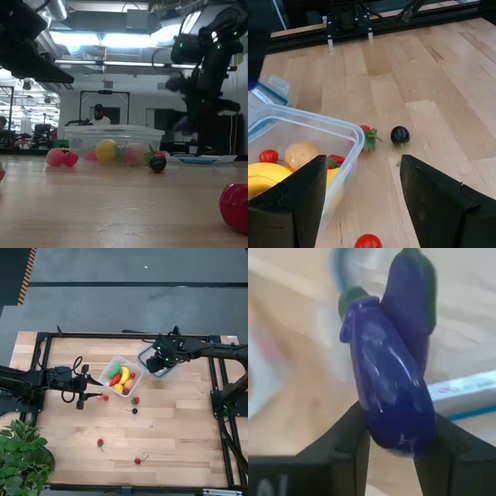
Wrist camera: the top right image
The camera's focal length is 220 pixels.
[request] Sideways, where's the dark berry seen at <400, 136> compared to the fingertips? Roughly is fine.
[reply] 6 centimetres to the right
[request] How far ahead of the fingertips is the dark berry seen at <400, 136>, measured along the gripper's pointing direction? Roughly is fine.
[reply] around 18 centimetres
